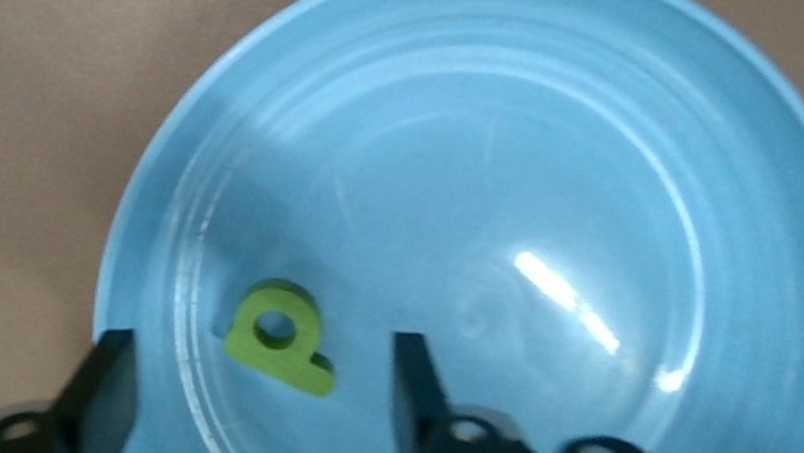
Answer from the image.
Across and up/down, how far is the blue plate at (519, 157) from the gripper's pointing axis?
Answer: 7.0 centimetres right, 5.2 centimetres up
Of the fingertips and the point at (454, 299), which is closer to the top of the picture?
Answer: the point at (454, 299)
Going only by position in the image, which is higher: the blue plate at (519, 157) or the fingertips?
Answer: the blue plate at (519, 157)
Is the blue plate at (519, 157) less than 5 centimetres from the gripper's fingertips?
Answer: no
